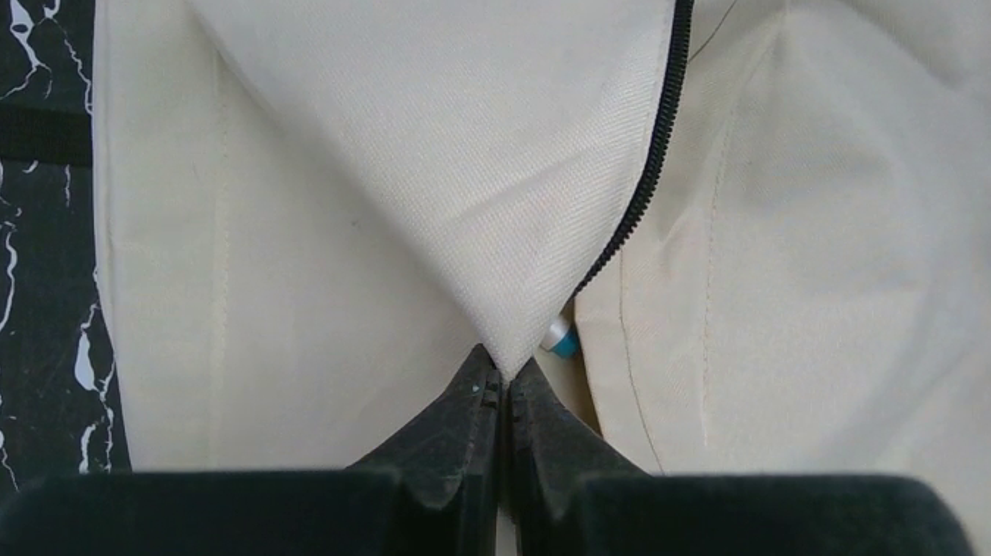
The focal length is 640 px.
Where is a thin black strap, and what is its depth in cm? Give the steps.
Location: (5, 131)
Endpoints: (14, 158), (20, 107)
Apparent size = √((20 - 14)² + (158 - 107)²) = 51 px
Physical size ≈ 2.5 cm
Depth = focal length · physical size / apparent size = 640 · 2.5 / 51 = 31.4 cm
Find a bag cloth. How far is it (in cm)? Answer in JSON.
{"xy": [376, 91], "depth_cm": 15.5}
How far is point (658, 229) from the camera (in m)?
0.231
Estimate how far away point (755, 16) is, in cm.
20.6
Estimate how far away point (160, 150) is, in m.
0.238
